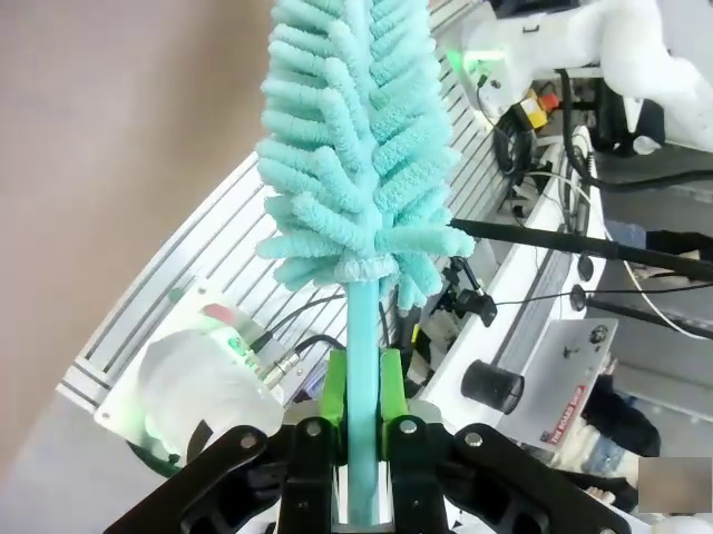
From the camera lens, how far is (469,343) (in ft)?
2.452

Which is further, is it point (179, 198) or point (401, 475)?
point (179, 198)

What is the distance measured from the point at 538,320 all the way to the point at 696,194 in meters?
2.800

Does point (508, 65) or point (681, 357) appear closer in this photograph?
point (508, 65)

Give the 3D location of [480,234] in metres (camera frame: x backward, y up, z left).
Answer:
(-0.556, 0.055, -0.176)

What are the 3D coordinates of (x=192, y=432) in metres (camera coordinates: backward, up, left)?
(-0.354, -0.157, 0.162)

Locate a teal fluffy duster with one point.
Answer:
(351, 145)

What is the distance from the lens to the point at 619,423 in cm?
132.9

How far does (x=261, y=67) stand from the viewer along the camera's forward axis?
343mm

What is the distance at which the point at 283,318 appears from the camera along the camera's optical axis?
1.897ft

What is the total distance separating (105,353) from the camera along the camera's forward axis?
43.0 cm

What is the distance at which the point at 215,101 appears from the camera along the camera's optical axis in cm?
32.4

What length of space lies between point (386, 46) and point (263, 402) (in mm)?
369

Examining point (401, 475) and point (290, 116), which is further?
point (290, 116)

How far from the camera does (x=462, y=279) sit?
2.585 ft

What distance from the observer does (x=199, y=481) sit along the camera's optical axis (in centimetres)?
8.8

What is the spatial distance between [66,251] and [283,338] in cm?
35.2

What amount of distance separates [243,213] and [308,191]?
1.413ft
